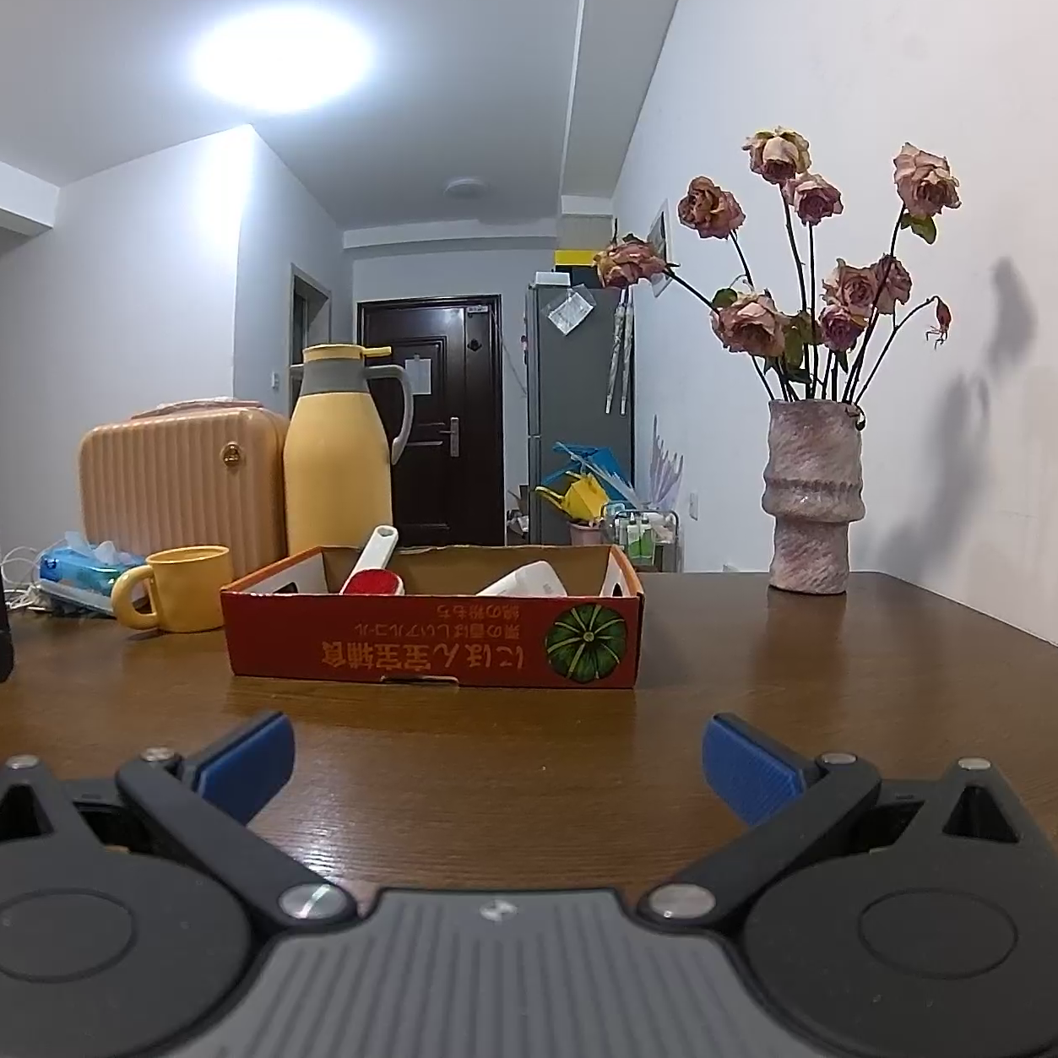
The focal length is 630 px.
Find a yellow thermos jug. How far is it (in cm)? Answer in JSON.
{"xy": [340, 451], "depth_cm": 73.9}
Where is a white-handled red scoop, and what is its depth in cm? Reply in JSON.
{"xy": [372, 573], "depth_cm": 59.0}
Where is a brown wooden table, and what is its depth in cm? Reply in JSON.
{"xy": [794, 704], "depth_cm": 41.0}
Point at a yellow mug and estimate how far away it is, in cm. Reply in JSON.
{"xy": [182, 590], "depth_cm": 59.1}
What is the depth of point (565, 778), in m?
0.334
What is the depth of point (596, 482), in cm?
292.8
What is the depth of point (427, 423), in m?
4.950
